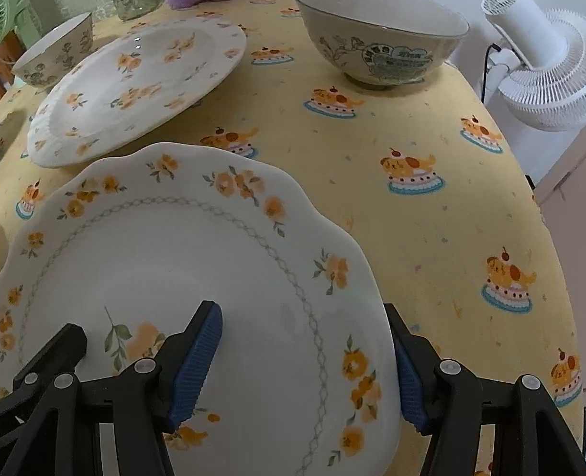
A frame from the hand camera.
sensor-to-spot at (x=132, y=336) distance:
120 mm
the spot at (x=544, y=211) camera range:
865 mm
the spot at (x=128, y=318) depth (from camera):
123 mm
